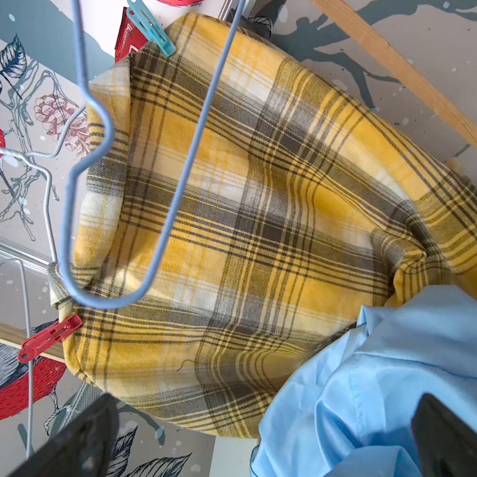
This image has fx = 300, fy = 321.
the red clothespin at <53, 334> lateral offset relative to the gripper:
left: 20.6 centimetres
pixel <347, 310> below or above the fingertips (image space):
above
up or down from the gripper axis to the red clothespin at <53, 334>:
down
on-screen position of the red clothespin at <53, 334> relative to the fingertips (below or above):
above
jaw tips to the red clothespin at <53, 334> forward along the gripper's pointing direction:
15.5 centimetres
